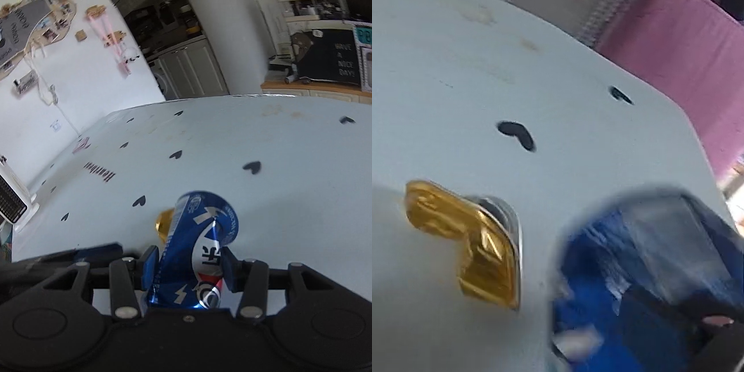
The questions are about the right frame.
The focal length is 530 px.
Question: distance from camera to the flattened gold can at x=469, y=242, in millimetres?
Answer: 205 millimetres

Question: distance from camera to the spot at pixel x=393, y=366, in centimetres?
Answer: 16.1 centimetres

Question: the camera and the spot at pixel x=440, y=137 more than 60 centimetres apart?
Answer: Nope

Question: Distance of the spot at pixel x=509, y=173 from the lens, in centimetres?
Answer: 28.4 centimetres

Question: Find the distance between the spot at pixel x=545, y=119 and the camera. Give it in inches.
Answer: 14.1 inches

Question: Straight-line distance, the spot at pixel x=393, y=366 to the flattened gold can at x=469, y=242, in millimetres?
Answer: 61 millimetres

